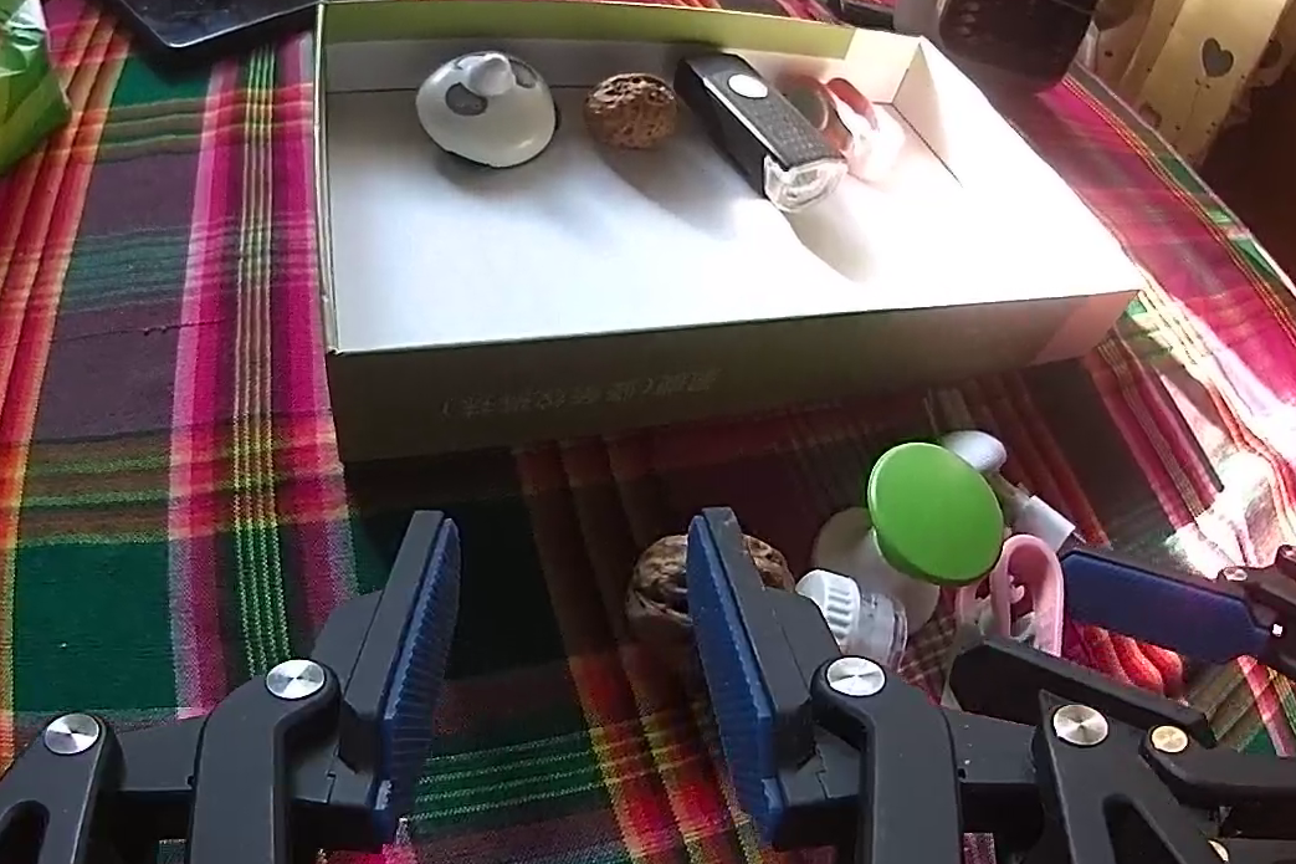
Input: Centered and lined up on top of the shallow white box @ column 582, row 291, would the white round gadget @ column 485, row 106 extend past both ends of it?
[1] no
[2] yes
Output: [1] no
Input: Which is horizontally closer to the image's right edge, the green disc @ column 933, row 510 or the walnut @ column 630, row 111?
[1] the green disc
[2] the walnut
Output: [1] the green disc
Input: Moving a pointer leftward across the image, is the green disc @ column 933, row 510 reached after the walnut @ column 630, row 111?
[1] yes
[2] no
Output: [2] no
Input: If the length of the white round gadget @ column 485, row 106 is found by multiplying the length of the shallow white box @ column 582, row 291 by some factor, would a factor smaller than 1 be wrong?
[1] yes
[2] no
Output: [2] no
